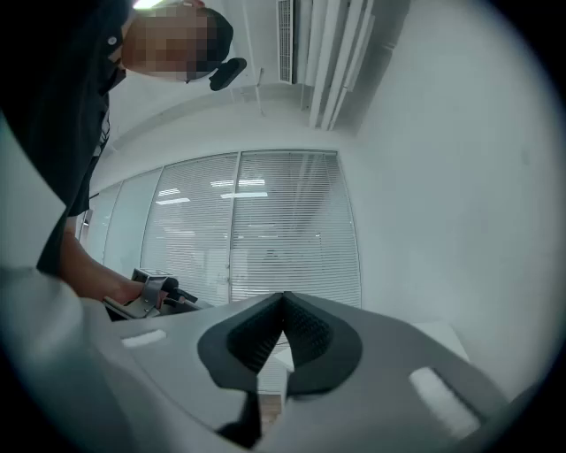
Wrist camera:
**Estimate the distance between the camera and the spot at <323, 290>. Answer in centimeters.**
94.5 centimetres

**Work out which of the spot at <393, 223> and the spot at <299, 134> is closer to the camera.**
the spot at <393, 223>

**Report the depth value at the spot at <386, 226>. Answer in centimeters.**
89.3 centimetres

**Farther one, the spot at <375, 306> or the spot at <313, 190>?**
the spot at <313, 190>

